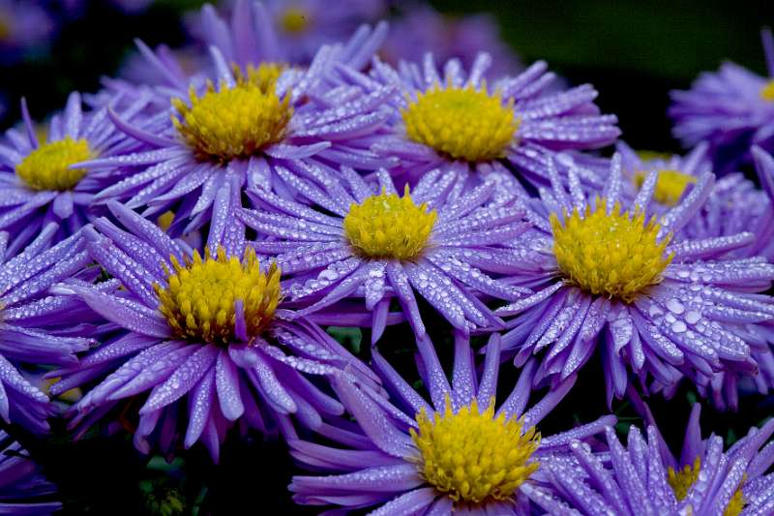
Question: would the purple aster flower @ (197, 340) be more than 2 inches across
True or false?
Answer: False

